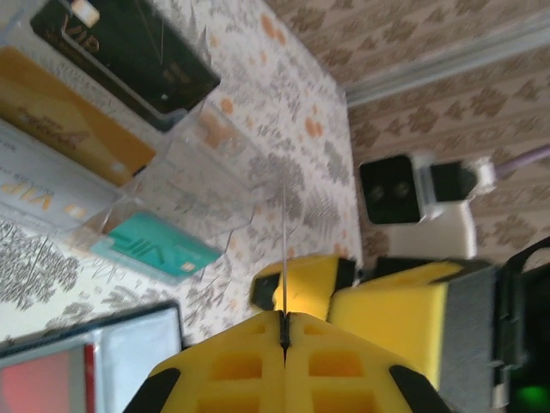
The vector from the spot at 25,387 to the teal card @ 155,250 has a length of 11 centimeters.
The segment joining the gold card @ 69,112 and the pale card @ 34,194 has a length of 6 centimeters.
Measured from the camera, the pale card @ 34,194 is 20 centimeters away.
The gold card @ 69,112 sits 18 centimeters from the camera.
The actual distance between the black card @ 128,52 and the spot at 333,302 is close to 18 centimeters.
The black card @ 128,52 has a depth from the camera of 19 centimeters.
